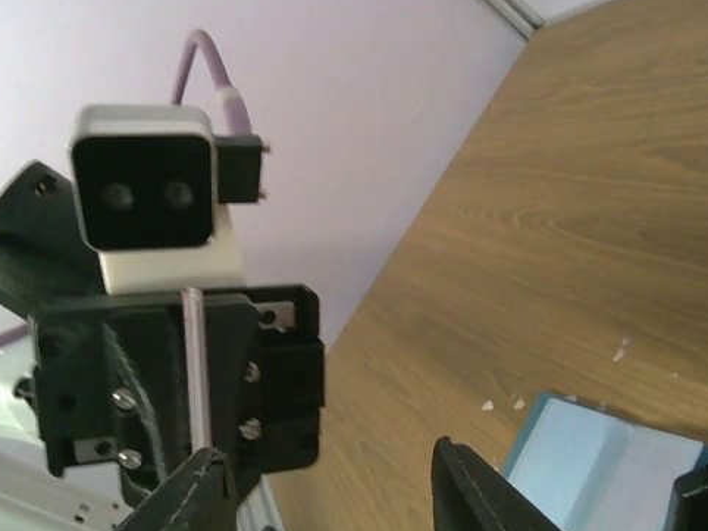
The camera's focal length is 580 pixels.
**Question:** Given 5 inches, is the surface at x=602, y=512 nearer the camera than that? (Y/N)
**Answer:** N.

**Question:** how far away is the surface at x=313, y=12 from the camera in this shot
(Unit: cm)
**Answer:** 76.1

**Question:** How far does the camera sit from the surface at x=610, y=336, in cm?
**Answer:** 40.0

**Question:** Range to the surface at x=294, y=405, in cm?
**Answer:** 21.3

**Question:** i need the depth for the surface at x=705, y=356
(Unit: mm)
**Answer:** 334

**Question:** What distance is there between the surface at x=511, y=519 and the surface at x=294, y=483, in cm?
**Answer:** 63.7

